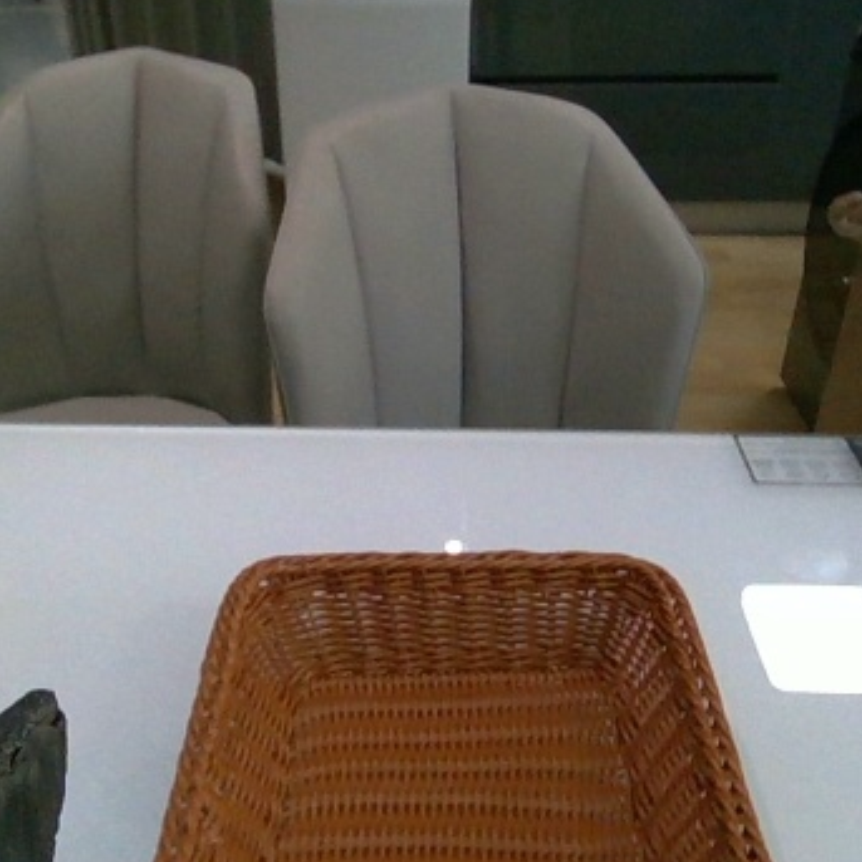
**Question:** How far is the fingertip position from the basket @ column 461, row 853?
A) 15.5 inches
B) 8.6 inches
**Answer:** A) 15.5 inches

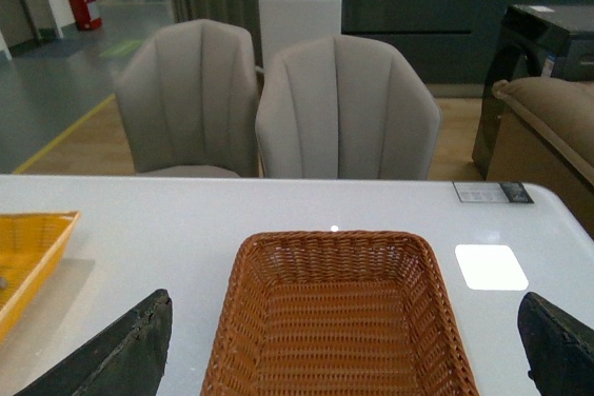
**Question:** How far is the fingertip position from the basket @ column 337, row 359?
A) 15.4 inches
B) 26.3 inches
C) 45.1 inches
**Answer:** A) 15.4 inches

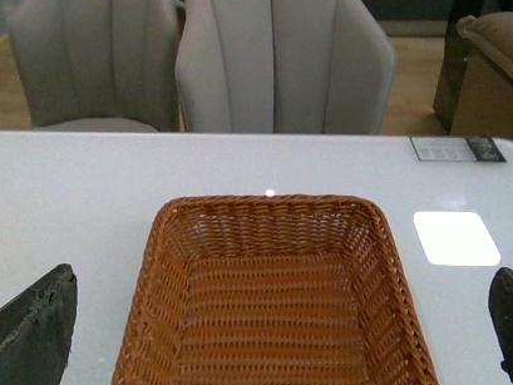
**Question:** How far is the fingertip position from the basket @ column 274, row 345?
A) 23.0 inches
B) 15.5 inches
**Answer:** B) 15.5 inches

